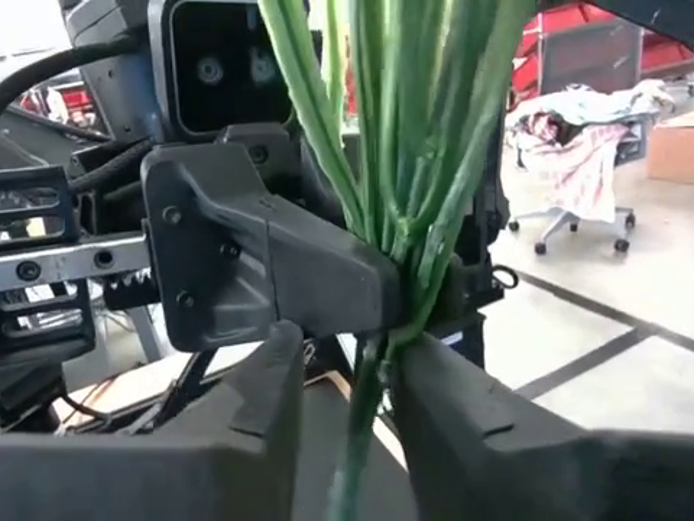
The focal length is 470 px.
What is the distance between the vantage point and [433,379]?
0.079 meters

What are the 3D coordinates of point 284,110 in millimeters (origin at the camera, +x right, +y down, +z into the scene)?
(-23, -54, 169)

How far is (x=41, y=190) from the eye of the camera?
12.9cm

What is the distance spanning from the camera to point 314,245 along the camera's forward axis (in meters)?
0.104

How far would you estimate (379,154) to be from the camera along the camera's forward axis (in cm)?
9.3

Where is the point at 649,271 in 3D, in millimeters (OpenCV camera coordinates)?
(1507, 54, 2469)

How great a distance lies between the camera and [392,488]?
0.442m

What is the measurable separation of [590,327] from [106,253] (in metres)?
2.261

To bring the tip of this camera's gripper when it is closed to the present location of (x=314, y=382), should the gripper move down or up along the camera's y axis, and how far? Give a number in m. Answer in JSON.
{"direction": "down", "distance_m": 0.137}

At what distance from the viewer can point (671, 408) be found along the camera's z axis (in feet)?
5.266

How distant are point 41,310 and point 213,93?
8.9cm

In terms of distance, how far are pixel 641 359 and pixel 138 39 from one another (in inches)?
82.76

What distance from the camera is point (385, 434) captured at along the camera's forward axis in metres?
0.506

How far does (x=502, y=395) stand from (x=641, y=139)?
3.196 metres

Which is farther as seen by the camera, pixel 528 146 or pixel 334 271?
pixel 528 146

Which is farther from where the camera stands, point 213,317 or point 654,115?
point 654,115

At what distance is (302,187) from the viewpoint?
0.151 metres

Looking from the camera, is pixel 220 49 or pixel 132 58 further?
pixel 132 58

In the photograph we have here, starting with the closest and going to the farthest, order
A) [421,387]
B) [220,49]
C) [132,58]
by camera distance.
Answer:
[421,387] < [220,49] < [132,58]

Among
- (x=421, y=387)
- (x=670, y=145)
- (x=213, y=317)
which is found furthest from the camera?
(x=670, y=145)

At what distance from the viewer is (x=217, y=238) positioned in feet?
0.415

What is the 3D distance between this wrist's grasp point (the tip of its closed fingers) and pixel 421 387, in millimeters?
31

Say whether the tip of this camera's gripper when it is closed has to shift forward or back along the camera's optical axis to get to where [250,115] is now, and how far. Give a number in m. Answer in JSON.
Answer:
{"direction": "forward", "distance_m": 0.055}

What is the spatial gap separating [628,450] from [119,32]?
0.209 metres

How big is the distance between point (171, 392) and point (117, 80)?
43.8cm

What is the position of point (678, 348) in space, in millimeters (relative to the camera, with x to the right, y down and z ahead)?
(1256, 333, 1883)

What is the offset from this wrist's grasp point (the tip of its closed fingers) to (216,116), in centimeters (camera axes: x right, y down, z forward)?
(-4.6, -7.0, 5.1)
